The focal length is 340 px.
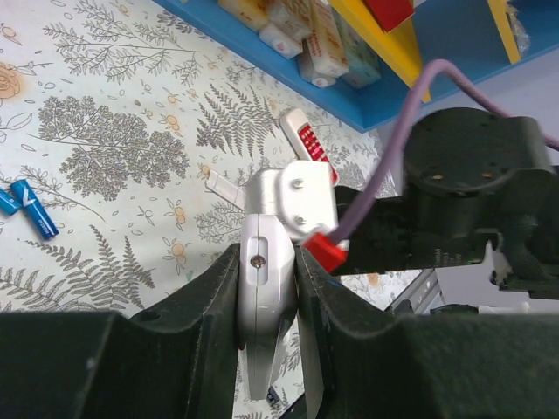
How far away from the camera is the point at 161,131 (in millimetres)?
332

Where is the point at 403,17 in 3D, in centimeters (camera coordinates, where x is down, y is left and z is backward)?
(-26.5, -17.8, -45.8)

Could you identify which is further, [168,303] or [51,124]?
[51,124]

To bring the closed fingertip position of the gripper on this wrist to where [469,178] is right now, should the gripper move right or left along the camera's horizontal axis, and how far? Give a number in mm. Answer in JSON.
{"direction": "right", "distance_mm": 97}

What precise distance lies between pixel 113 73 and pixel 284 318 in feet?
0.962

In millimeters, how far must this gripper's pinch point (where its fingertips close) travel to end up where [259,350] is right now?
43

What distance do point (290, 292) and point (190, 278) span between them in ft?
0.711

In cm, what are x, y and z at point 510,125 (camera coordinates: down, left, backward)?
(-4.4, -12.1, -17.2)

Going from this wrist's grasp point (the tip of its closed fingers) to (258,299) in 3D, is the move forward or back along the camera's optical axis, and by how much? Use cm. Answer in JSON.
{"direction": "back", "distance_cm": 3.8}

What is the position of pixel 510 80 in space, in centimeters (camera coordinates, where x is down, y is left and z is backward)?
(-25.1, -45.3, -64.4)

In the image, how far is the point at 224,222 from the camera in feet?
1.191

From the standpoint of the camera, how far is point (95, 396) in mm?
31

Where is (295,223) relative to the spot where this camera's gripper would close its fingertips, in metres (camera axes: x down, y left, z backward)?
(-0.013, -0.013, -0.025)

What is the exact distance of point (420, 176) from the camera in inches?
6.76

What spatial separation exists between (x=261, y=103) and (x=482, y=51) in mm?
381

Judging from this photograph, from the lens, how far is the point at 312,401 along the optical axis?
8.2cm

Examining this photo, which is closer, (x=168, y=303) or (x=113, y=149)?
(x=168, y=303)

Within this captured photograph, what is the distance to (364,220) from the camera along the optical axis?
0.242 meters

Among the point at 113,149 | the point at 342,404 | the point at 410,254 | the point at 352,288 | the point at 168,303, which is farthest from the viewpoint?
the point at 352,288

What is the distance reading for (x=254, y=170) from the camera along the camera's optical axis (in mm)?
420

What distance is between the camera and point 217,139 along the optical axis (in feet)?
1.270

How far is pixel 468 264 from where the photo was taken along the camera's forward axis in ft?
0.769

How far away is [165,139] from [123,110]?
4.5 cm

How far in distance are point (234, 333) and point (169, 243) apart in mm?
214

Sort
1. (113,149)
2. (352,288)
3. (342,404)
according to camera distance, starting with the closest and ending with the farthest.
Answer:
(342,404) < (113,149) < (352,288)

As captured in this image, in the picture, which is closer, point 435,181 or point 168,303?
point 168,303

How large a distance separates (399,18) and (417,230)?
37.6 centimetres
